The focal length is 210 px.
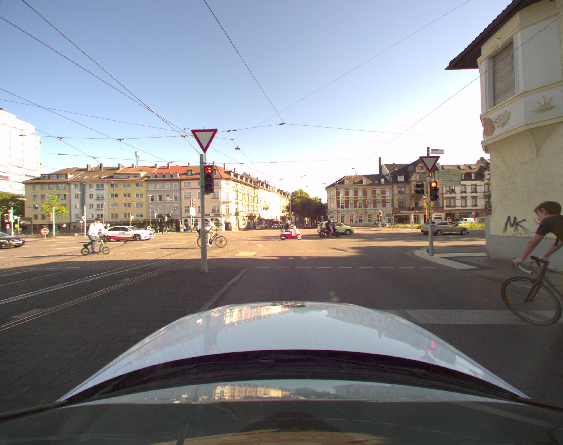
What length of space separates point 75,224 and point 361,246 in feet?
256

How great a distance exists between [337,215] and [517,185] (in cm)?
5121

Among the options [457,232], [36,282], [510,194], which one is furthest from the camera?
[457,232]

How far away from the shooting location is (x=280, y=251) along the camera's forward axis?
10590 millimetres

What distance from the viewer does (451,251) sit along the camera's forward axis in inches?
373

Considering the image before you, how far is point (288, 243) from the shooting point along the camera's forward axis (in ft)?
48.3

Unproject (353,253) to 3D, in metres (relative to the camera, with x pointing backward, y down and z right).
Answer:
(-9.92, 1.50, 3.21)

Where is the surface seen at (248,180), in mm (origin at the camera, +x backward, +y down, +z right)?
(-72910, -13841, -12797)

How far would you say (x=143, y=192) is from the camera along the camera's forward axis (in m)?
58.5

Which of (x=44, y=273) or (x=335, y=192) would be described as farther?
(x=335, y=192)

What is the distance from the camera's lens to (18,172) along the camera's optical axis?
252ft

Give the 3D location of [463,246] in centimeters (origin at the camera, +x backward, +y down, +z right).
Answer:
(-1105, 132, 932)

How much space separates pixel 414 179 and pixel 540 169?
58173 mm

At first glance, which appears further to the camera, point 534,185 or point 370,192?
point 370,192

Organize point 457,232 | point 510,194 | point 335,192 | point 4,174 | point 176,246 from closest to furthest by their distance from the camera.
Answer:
point 510,194, point 176,246, point 457,232, point 335,192, point 4,174

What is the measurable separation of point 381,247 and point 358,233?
11876 millimetres

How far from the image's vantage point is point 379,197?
188ft

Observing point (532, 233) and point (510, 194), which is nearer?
point (532, 233)

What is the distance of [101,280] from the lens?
18.2ft

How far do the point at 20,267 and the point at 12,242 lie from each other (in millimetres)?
14633

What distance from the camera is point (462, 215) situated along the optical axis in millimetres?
56854

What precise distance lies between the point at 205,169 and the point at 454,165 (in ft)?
245

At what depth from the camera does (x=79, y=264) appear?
26.1ft
